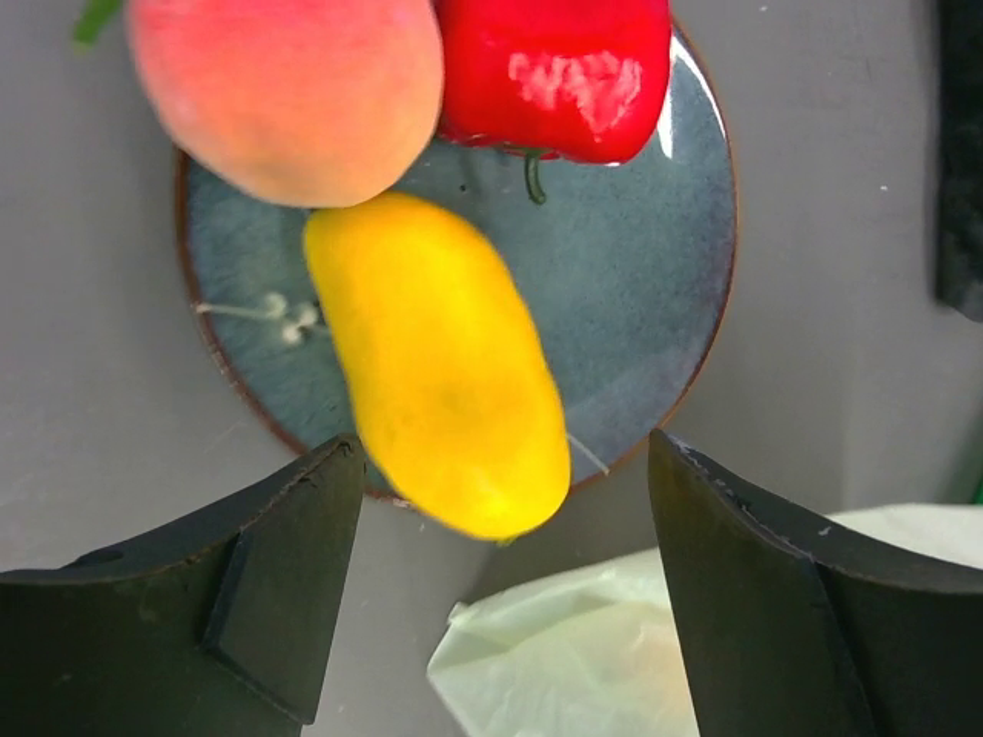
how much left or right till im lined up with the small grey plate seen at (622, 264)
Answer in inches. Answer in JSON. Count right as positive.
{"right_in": 1.9}

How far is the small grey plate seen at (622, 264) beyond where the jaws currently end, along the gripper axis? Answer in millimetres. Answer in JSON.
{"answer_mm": 113}

